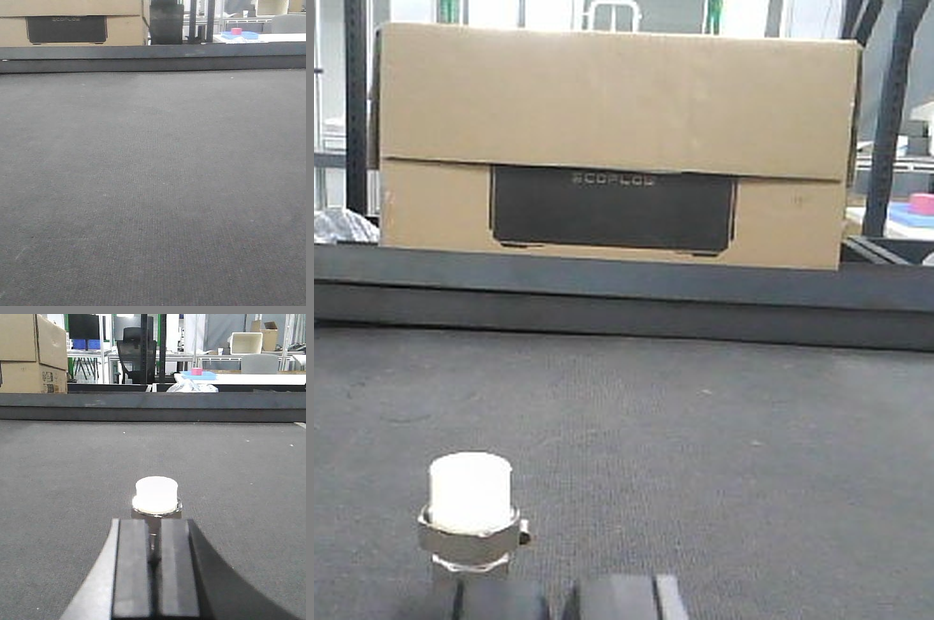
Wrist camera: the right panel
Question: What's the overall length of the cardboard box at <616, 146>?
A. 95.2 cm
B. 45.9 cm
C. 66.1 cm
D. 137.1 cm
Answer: B

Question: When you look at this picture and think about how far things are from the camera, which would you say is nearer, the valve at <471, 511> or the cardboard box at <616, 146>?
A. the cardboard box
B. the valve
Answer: B

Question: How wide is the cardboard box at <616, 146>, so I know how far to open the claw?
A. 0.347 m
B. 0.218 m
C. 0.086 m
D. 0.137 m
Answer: B

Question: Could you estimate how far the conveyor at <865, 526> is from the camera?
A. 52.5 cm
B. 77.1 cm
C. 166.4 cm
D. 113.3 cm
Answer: A

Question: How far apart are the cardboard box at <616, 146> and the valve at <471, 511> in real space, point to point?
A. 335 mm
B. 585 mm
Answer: B

